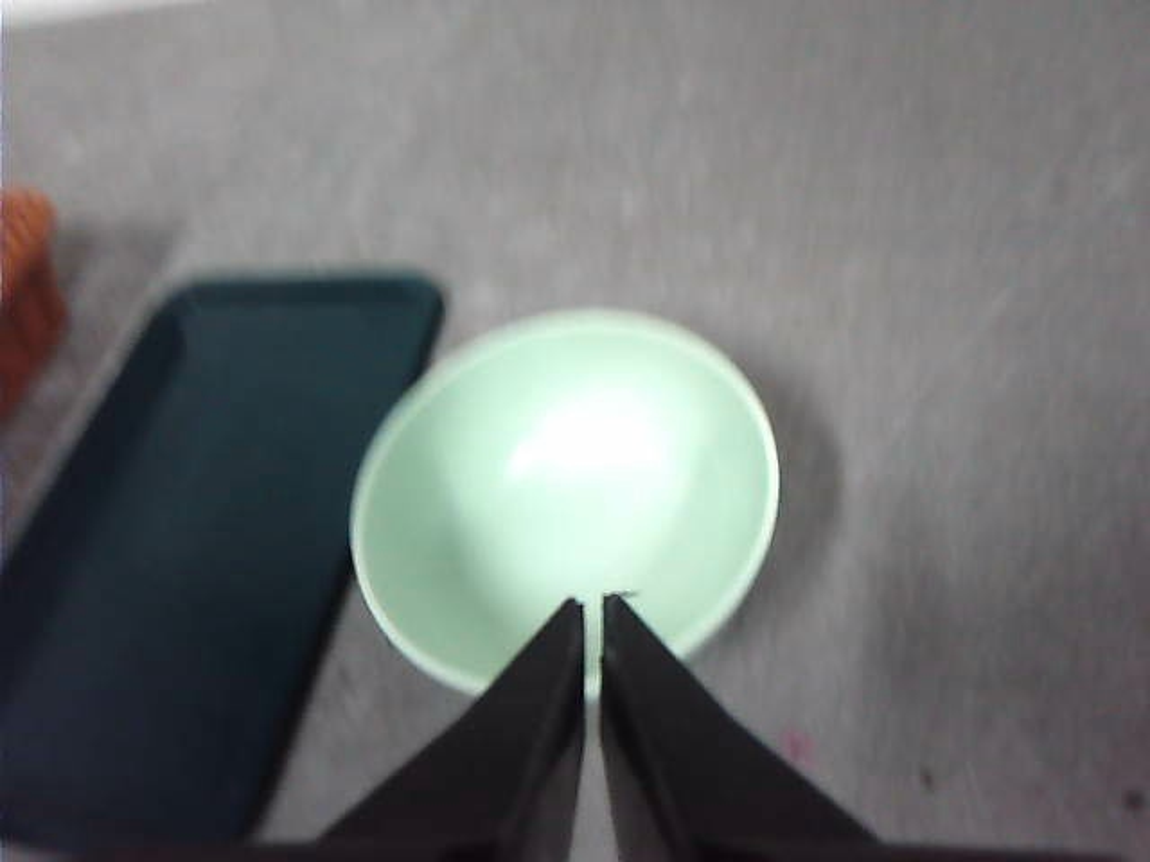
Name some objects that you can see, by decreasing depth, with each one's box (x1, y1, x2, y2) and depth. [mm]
orange-brown basket: [0, 189, 66, 420]; 402 mm
light green bowl: [350, 311, 778, 695]; 316 mm
dark green tray: [0, 275, 442, 848]; 311 mm

